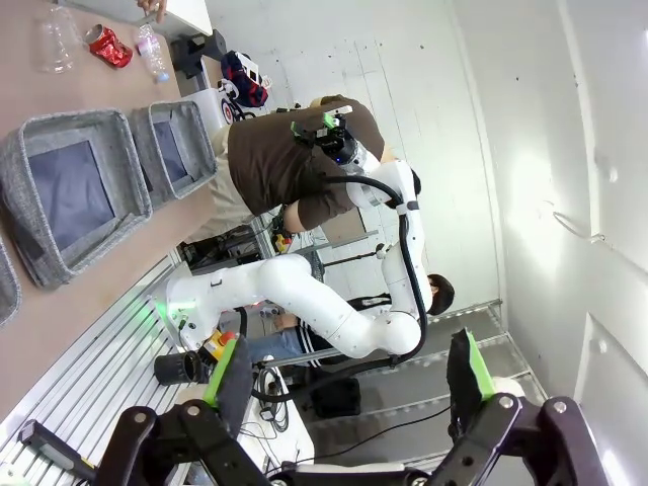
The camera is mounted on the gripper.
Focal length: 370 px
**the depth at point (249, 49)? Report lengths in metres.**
3.17 m

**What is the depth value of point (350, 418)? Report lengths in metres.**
3.09 m

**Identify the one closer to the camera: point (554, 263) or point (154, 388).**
point (154, 388)

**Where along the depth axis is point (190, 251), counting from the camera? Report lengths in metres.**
2.27 m

